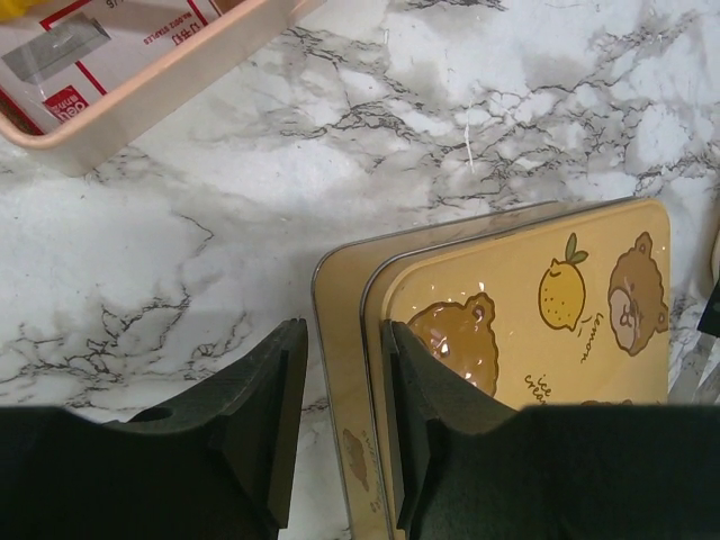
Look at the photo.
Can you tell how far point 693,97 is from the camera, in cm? Measured from the camera, point 693,97 is 33.3cm away.
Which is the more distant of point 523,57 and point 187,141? As for point 523,57 and point 187,141, the farther away is point 523,57.
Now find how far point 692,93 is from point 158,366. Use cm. Between point 158,366 and point 692,93, the distance is 40.6cm.
